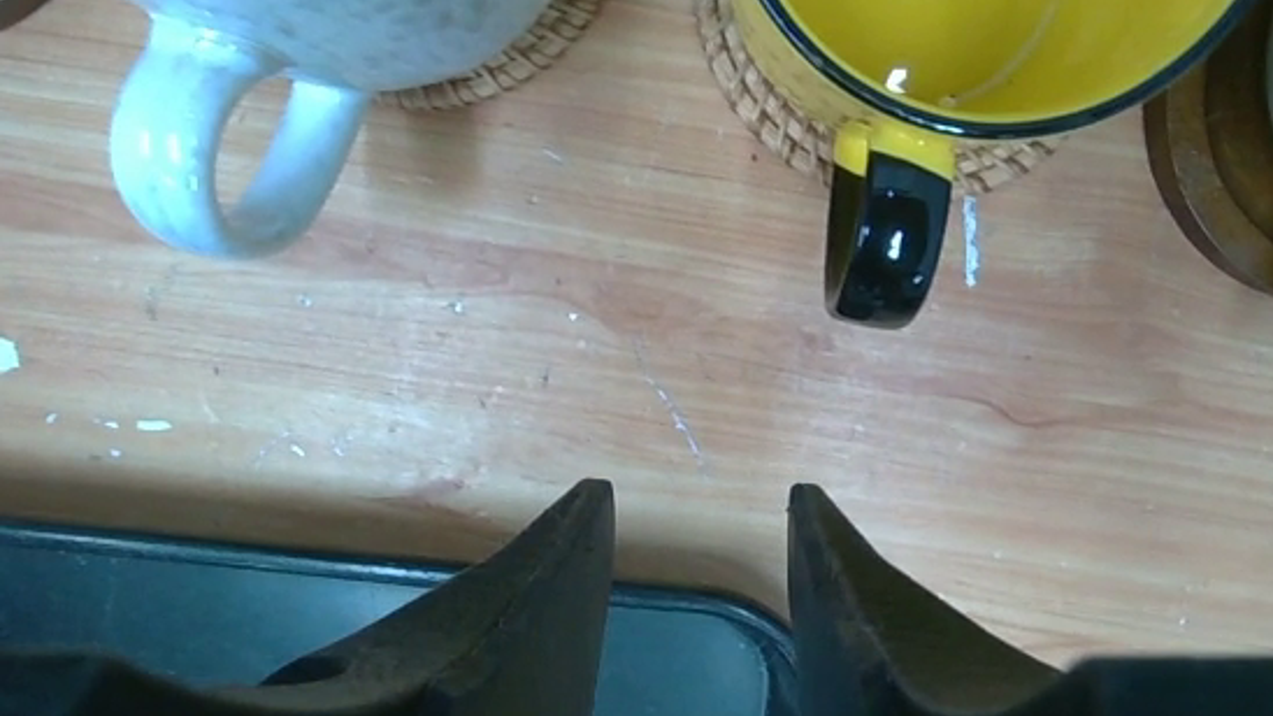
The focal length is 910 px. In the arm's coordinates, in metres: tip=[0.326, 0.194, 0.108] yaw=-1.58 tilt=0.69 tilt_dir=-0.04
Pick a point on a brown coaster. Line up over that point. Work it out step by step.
Brown coaster: at (797, 138)
Where the gripper would land: (703, 401)
Gap right in the picture: about 0.023 m
Gap up in the picture: about 0.066 m
Picture right, in the arm's axes = (cos(yaw), sin(yaw)) = (cos(-1.58), sin(-1.58)) = (-0.009, -1.000)
Picture up, in the arm's axes = (-sin(yaw), cos(yaw)) = (1.000, -0.009)
Move = gap right * picture right + gap up * picture up = 0.023 * (-0.009, -1.000) + 0.066 * (1.000, -0.009) = (0.066, -0.024) m
New position = tip + move = (0.326, 0.194) + (0.066, -0.024) = (0.392, 0.170) m
Distance to move = sqrt(0.066^2 + (-0.024)^2) = 0.070 m
Lined up before the move (within 0.02 m)? 0.070 >= 0.02, so no
